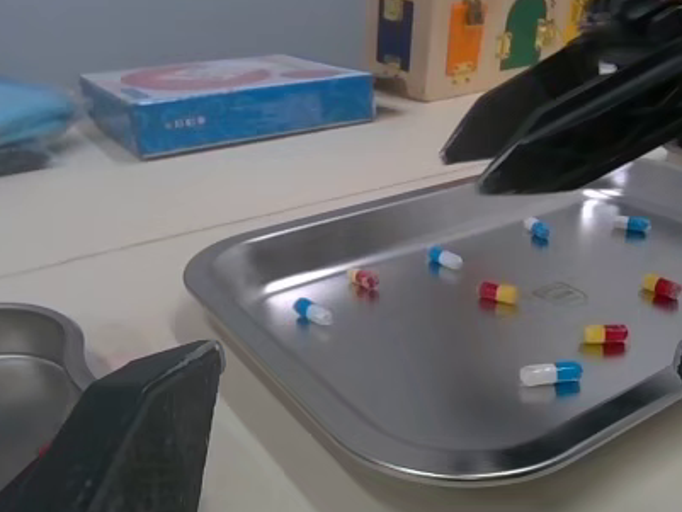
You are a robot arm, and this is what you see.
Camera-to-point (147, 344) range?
11.4 in

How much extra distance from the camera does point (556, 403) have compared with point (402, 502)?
1.5 in

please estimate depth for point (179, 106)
22.9 in

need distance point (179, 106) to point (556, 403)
17.5 in

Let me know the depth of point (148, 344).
11.4 in

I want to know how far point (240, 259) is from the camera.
13.2 in

